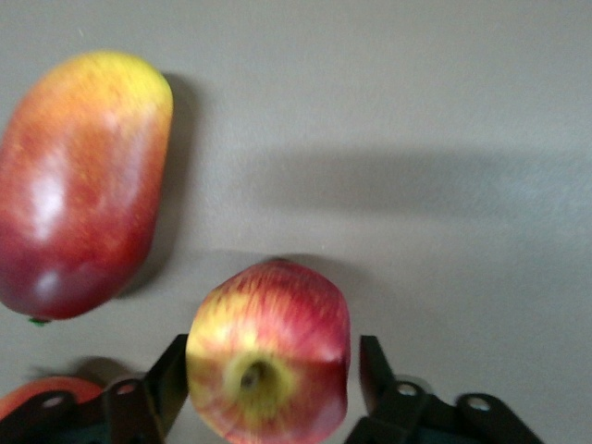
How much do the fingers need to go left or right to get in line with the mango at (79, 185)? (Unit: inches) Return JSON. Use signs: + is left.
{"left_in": 2.8}
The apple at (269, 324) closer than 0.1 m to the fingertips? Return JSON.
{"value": true}
